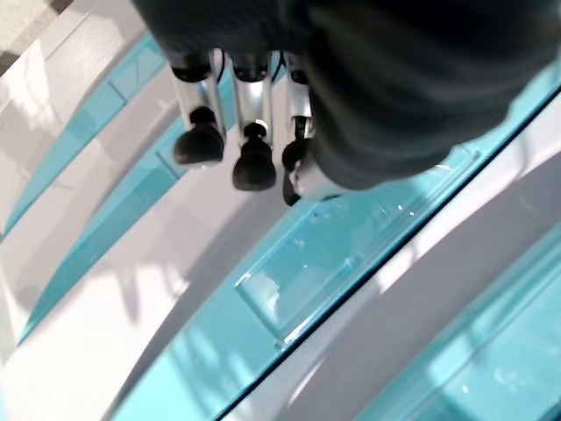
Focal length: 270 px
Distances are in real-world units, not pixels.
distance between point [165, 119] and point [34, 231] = 16.6 centimetres
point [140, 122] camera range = 24.7 centimetres
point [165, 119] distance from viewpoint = 23.7 centimetres
